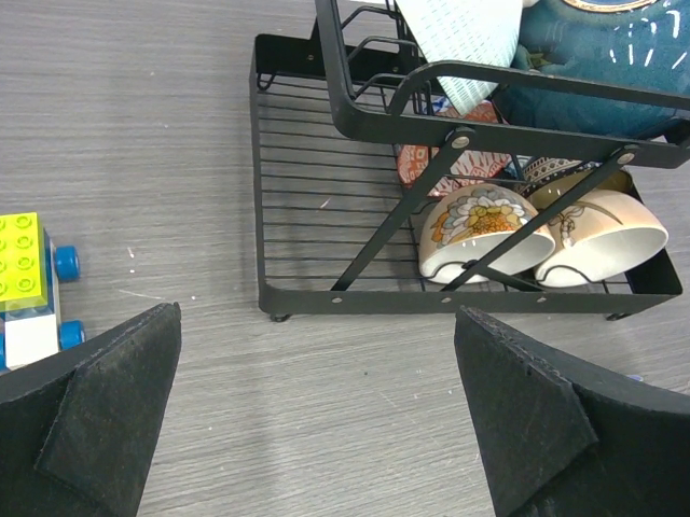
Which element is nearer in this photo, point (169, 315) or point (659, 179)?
point (169, 315)

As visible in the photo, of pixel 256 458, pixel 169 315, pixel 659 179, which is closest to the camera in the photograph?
pixel 169 315

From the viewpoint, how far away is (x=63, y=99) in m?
0.437

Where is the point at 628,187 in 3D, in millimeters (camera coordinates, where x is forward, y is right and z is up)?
(464, 276, 69)

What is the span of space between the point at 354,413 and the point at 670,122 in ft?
0.955

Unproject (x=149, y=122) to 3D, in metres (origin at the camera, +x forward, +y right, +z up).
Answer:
(0.453, -0.194, 0.135)

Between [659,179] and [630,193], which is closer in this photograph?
[630,193]

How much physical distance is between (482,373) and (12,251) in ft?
1.028

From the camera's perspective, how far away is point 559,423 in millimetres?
85

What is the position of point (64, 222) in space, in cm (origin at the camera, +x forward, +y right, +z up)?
(38.4, -23.9, 3.1)

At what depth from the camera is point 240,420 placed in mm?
357

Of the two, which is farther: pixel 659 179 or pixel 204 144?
pixel 659 179

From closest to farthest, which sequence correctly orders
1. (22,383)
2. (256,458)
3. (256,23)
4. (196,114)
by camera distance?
(22,383)
(256,458)
(196,114)
(256,23)

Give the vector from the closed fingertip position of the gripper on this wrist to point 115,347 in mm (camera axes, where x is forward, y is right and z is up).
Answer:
(-48, -42, -1)

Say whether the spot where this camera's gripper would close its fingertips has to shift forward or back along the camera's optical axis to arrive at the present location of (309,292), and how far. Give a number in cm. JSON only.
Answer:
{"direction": "forward", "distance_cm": 20.0}

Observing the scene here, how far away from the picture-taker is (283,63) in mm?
490

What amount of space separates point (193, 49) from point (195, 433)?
1.338ft

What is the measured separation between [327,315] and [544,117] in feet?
0.780

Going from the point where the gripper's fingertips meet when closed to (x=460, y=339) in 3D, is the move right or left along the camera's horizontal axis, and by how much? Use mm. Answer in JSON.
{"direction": "right", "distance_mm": 44}

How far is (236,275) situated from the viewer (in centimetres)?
40.9

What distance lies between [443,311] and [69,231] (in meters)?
0.332

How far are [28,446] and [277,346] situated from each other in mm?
325

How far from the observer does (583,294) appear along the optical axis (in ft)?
1.387

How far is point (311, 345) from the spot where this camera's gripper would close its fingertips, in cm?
25.9

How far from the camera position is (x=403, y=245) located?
0.468 m

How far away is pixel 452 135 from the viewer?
0.209 m

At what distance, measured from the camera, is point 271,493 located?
1.118ft
